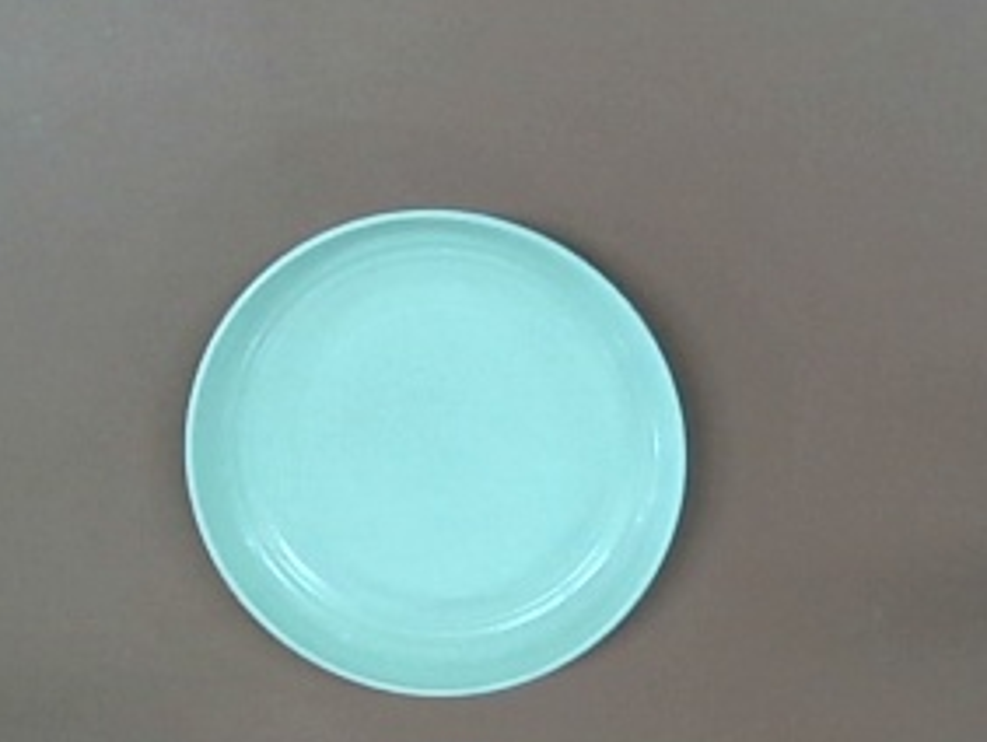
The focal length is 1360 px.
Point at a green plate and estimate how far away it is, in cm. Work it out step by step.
Position in the image: (432, 446)
Edge pixels: (183, 455), (687, 455)
Size in the image = 687 - 183 = 504 px
Actual size ≈ 20.1 cm
Distance = focal length · actual size / size in the image = 1360 · 20.1 / 504 = 54.2 cm
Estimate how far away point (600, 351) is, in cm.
54.1
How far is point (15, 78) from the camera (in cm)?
53.7
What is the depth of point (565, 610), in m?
0.56
